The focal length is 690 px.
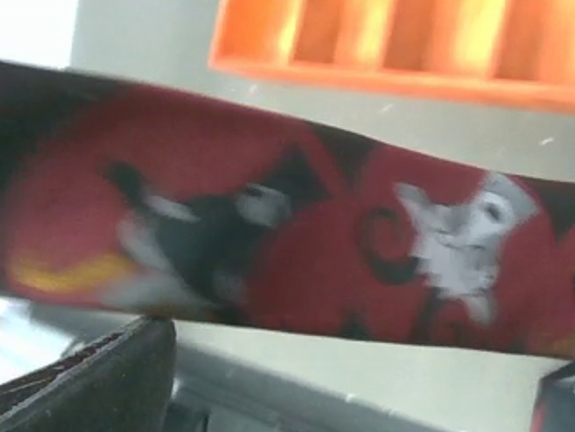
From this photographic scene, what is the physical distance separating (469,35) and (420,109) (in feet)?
0.195

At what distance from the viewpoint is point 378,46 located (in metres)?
0.500

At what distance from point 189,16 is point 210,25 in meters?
0.036

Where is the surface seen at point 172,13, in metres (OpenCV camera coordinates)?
(-0.108, -0.195, 0.688)

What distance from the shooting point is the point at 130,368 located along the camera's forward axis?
127 millimetres

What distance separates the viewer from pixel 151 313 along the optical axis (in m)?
0.147

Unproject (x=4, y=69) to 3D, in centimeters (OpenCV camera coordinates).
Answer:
(-5.2, -2.7, 13.6)

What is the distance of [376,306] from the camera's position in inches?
6.79

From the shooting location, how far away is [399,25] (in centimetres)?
44.5

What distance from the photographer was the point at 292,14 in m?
0.567

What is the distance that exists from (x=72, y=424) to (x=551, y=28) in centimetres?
38.4

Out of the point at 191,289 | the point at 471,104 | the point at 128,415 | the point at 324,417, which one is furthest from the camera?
the point at 324,417

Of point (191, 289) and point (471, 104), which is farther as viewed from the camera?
point (471, 104)

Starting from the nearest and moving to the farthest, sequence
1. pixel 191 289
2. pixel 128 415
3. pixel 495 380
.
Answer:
1. pixel 128 415
2. pixel 191 289
3. pixel 495 380

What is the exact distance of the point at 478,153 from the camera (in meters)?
0.437

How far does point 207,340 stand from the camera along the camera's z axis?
2.004 feet

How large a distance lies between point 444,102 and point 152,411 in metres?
0.365

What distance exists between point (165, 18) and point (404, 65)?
0.324m

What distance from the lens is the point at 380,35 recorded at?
0.500 meters

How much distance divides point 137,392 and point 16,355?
0.780 metres

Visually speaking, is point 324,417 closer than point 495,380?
No

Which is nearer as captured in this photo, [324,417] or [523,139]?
[523,139]

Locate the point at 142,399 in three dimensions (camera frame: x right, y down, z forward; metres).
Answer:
(-0.027, 0.035, 0.133)
